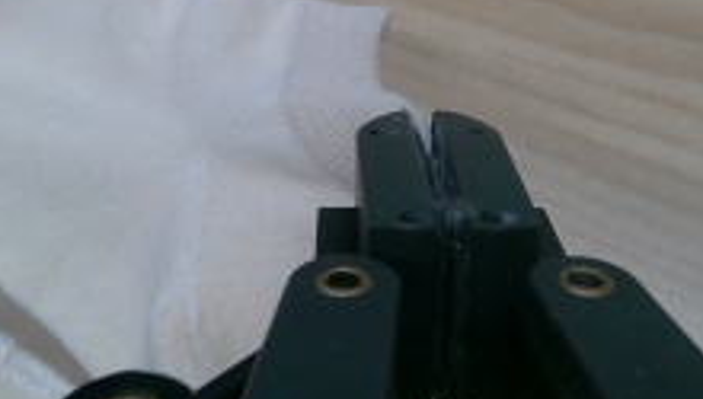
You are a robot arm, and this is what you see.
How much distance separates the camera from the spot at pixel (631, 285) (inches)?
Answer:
Close to 2.8 inches.
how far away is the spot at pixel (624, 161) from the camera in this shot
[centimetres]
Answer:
I'd estimate 15.7 centimetres.
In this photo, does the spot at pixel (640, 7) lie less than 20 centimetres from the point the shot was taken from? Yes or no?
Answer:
Yes
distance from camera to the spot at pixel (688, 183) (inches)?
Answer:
Close to 5.9 inches.
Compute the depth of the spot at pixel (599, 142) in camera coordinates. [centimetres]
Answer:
16.1 centimetres, roughly.
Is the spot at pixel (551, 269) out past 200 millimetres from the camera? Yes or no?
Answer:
No
